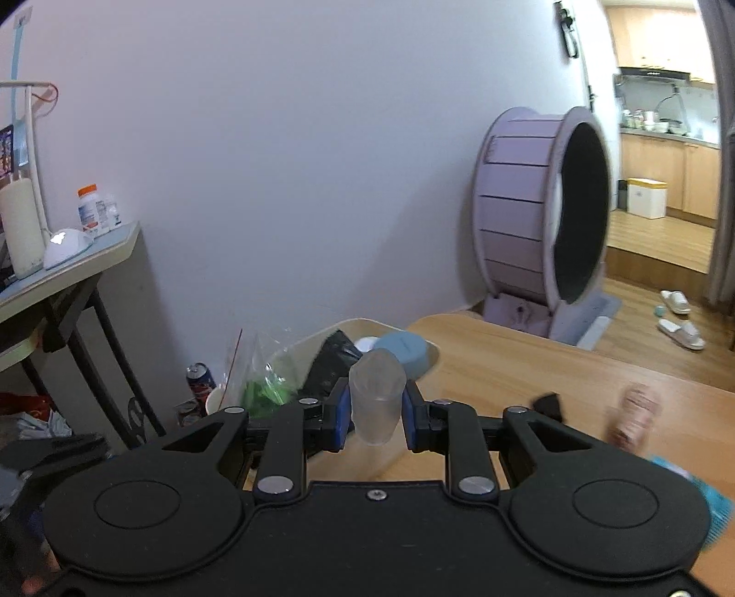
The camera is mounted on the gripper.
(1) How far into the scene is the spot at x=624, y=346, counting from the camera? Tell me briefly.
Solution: About 1095 mm from the camera.
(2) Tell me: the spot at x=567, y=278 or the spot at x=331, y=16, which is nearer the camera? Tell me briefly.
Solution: The spot at x=331, y=16.
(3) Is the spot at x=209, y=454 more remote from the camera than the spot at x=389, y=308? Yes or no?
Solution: no
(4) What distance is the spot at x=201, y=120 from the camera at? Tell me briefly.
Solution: It's about 615 mm away.
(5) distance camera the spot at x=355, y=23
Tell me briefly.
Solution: Close to 734 mm.
